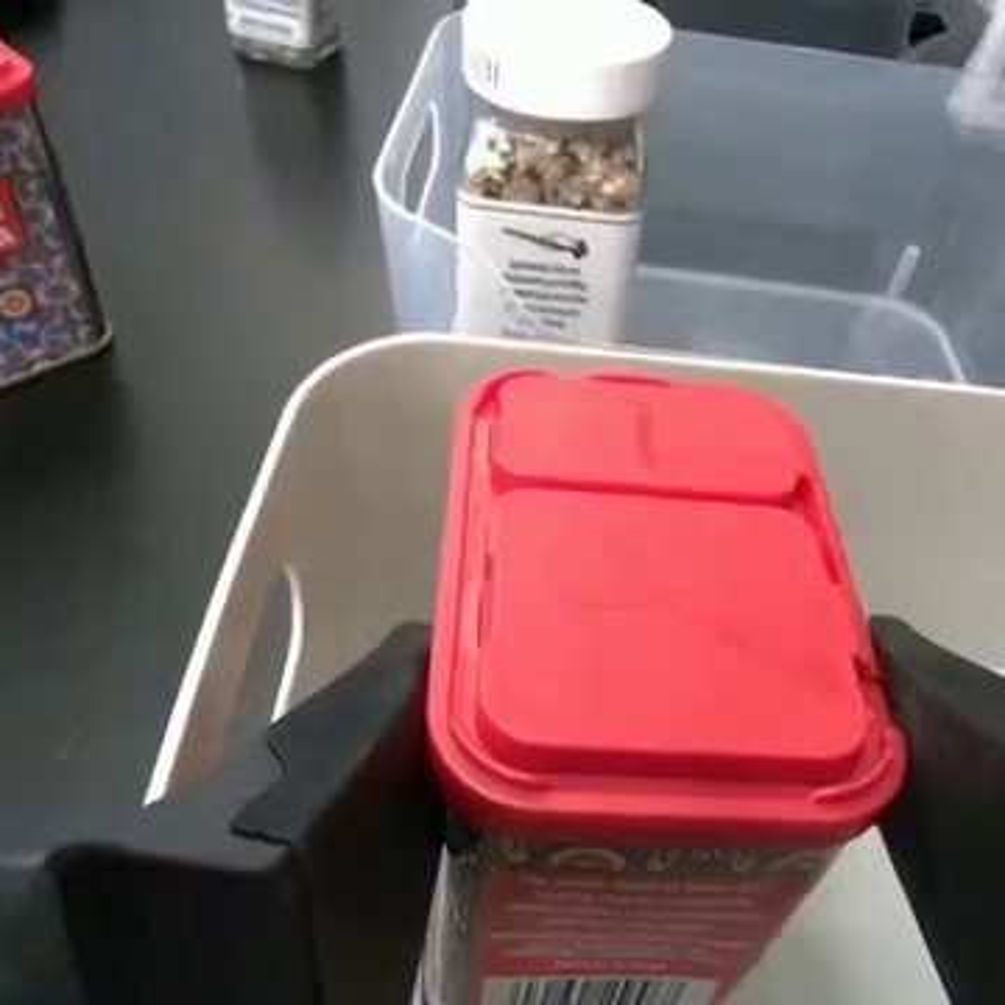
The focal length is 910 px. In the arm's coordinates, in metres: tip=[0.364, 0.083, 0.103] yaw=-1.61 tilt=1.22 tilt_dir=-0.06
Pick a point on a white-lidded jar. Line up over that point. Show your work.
White-lidded jar: at (562, 54)
Spot straight below the gripper: (649, 668)
Gap right in the image ≈ -0.014 m
Gap up in the image ≈ 0.123 m
Image right, in the arm's axes = (cos(yaw), sin(yaw)) = (cos(-1.61), sin(-1.61)) = (-0.039, -0.999)
Image up, in the arm's axes = (-sin(yaw), cos(yaw)) = (0.999, -0.039)
Move = gap right × image right + gap up × image up = -0.014 × (-0.039, -0.999) + 0.123 × (0.999, -0.039) = (0.123, 0.009) m
Goal = tip + move = (0.364, 0.083) + (0.123, 0.009) = (0.487, 0.092) m
Length of the move = √(0.123² + 0.009²) = 0.123 m
Lined up before moving (within 0.02 m)? 0.123 ≥ 0.02, so no
